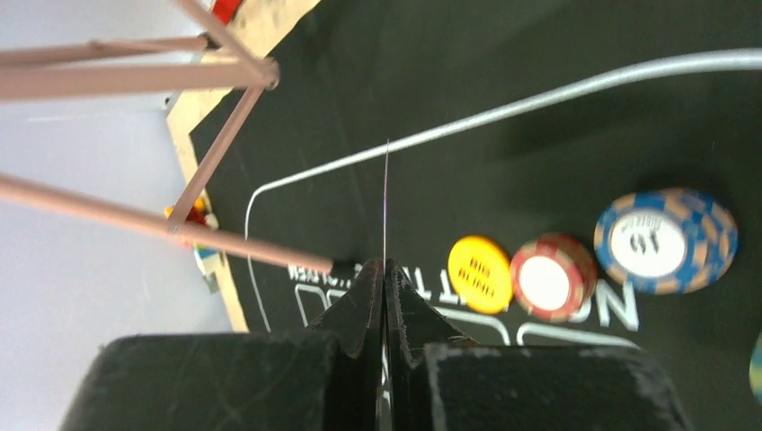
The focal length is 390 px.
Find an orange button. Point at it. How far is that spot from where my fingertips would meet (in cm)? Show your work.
Where the fingertips would meet: pixel (383, 290), depth ≈ 14.8 cm
Orange button: pixel (486, 274), depth ≈ 24.1 cm
Forward = object depth − fingertip depth = 24.1 − 14.8 = 9.3 cm
Right of the fingertips ≈ 6.3 cm
Down from the fingertips ≈ 0.7 cm
Total distance = √(forward² + right² + down²) = √(9.3² + 6.3² + 0.7²) = 11.3 cm
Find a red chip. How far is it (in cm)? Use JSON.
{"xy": [551, 279], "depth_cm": 19.3}
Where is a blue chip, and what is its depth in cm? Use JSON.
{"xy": [666, 239], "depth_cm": 15.0}
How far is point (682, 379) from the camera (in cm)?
17.5
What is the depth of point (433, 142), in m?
0.25
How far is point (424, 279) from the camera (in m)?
0.29
